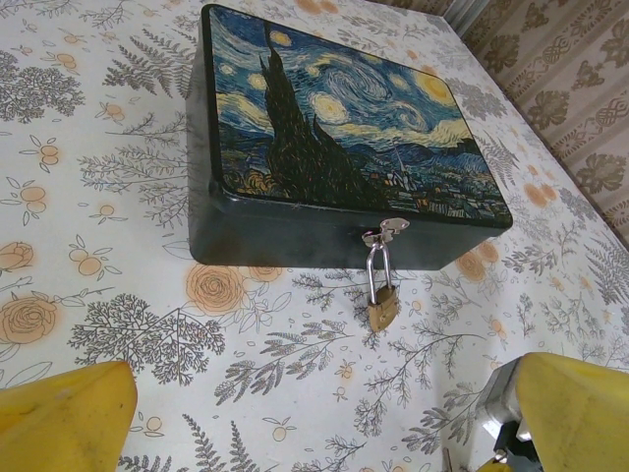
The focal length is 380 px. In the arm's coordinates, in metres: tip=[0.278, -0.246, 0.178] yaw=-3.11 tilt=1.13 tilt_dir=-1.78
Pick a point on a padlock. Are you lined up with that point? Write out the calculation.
Padlock: pixel (383, 307)
Going straight down, the gripper lands at: (199, 450)
Gap right in the picture ≈ 0.117 m
Gap up in the picture ≈ 0.098 m
Picture right, in the arm's axes = (cos(yaw), sin(yaw)) = (cos(-3.11), sin(-3.11)) = (-1.000, -0.032)
Picture up, in the arm's axes = (-sin(yaw), cos(yaw)) = (0.032, -1.000)
Move = gap right · picture right + gap up · picture up = 0.117 · (-1.000, -0.032) + 0.098 · (0.032, -1.000) = (-0.114, -0.102) m
Target = tip + move = (0.278, -0.246) + (-0.114, -0.102) = (0.164, -0.348) m
Distance to move = √((-0.114)² + (-0.102)²) = 0.153 m
Lined up (within 0.02 m)? 0.153 ≥ 0.02, so no
